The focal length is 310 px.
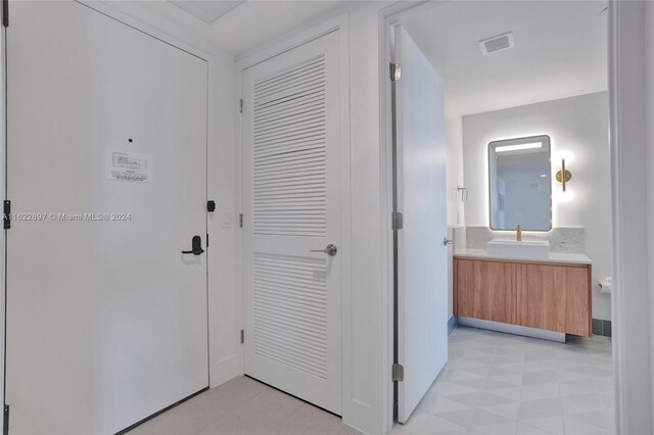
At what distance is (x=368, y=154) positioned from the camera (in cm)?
167

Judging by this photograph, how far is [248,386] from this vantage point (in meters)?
2.13

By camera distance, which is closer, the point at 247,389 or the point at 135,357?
the point at 135,357

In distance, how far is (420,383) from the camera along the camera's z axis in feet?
6.31

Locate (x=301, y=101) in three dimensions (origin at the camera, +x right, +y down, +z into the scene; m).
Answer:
(-0.16, -0.72, 1.95)

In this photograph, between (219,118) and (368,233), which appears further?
(219,118)

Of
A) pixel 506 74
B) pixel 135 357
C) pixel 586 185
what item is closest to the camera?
pixel 135 357

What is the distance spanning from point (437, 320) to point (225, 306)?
1503 mm

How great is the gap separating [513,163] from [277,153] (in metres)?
2.76

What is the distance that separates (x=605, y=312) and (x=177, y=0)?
4224 millimetres

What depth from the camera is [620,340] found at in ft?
3.33

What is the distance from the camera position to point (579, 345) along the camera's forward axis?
9.28 ft

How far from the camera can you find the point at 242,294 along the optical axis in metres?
2.29

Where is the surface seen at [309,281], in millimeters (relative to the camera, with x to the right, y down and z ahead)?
(-111, 395, 1949)

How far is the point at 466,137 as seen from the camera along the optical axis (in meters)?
3.73

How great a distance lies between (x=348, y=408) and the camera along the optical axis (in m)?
1.73

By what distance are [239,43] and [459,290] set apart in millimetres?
2982

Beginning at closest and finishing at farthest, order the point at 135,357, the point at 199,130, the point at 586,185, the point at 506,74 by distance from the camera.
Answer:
the point at 135,357 < the point at 199,130 < the point at 506,74 < the point at 586,185

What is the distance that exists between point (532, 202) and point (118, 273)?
12.3 ft

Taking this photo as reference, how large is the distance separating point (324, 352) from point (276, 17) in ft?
6.54

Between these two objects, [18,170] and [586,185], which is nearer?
[18,170]

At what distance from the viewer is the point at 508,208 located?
349 cm

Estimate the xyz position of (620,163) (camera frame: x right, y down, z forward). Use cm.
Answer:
(95, -17, 102)
